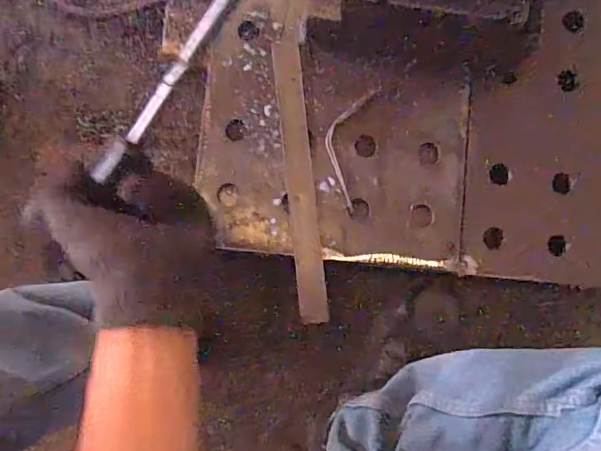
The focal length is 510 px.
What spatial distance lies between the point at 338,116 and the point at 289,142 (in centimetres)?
6.3

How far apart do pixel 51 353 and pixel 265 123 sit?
32.1cm

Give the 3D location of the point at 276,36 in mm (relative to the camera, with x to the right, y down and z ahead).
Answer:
(-27, -219, 591)

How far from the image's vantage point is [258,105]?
23.09 inches

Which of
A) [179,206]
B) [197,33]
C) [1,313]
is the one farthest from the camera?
[179,206]

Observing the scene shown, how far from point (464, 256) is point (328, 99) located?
0.783 ft

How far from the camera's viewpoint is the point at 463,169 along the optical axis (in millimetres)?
590

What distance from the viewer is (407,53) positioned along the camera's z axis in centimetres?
57.8

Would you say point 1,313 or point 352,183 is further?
point 352,183

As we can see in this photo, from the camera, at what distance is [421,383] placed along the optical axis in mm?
511

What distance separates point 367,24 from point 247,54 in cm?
14.1

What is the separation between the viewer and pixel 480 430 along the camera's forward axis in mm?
418

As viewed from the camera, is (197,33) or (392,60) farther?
(392,60)

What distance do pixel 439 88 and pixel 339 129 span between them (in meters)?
0.13

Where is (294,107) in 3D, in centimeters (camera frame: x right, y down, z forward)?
(-0.7, -13.5, 58.5)

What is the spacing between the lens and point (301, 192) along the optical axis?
57.9 cm

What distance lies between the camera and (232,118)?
1.914 ft

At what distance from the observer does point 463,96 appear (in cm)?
58.4

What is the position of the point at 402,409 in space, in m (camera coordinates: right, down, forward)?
(0.101, 0.182, 0.504)

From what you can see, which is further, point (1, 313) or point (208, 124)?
point (208, 124)

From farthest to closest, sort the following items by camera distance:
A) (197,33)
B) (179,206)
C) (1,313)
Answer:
(179,206), (1,313), (197,33)

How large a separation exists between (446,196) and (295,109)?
20.2 centimetres

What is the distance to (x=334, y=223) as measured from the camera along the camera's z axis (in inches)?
22.81
